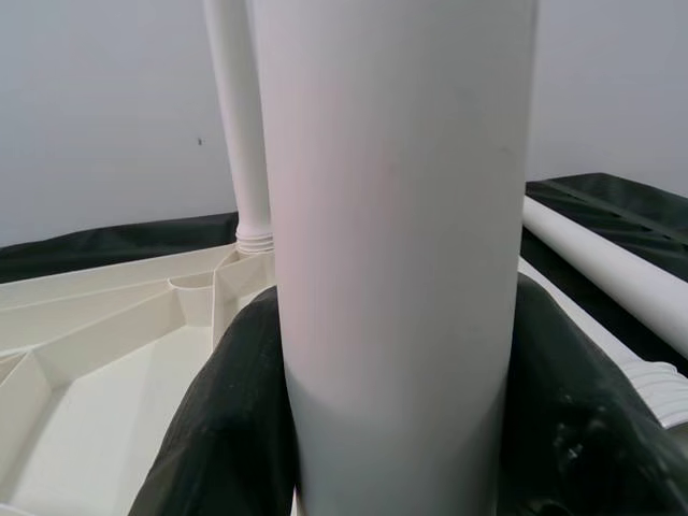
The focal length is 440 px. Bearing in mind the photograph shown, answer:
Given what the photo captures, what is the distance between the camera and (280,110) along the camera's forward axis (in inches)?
2.28

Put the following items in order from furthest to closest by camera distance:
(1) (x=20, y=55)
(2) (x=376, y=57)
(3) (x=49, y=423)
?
(1) (x=20, y=55), (3) (x=49, y=423), (2) (x=376, y=57)

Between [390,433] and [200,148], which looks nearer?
[390,433]

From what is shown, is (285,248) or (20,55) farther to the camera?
(20,55)

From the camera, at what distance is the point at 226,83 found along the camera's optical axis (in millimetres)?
292

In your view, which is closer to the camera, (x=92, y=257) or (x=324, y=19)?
(x=324, y=19)

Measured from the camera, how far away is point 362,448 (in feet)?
0.201

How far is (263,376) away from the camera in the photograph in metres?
0.061

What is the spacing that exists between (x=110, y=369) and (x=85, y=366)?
0.049ft

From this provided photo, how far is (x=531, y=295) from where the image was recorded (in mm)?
71

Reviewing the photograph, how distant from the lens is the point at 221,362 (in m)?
0.063

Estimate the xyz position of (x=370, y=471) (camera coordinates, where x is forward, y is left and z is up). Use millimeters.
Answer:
(62, -4, -31)

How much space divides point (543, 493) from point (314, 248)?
0.045 m

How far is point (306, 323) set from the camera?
60 mm

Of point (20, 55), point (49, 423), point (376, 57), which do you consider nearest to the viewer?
point (376, 57)

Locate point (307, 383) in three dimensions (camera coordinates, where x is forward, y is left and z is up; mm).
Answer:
(62, 5, -19)

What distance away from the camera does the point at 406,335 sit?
2.24 inches

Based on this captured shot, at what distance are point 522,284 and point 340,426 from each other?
0.038 meters

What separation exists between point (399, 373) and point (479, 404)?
0.042ft

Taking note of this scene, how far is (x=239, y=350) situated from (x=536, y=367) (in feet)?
0.138

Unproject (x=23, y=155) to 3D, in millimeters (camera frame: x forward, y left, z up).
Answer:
(467, 348, 106)

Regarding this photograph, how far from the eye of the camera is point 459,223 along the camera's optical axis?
5.5 centimetres

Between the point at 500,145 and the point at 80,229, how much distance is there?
0.553m
